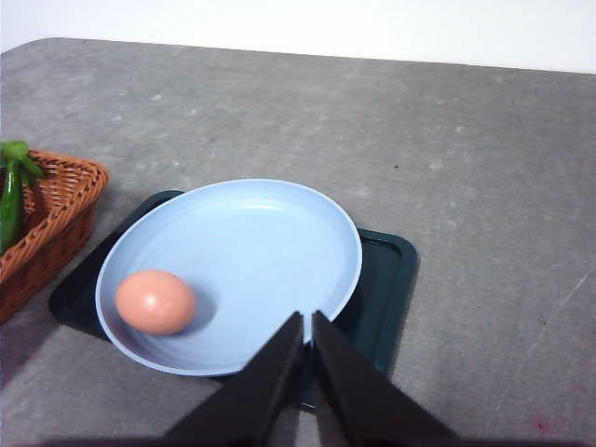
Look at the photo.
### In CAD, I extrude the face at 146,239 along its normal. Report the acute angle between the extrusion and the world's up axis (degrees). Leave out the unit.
50

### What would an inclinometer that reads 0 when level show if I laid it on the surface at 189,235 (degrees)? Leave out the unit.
15

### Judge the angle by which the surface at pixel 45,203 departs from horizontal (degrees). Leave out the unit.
66

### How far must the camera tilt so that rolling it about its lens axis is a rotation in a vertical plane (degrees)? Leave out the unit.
42

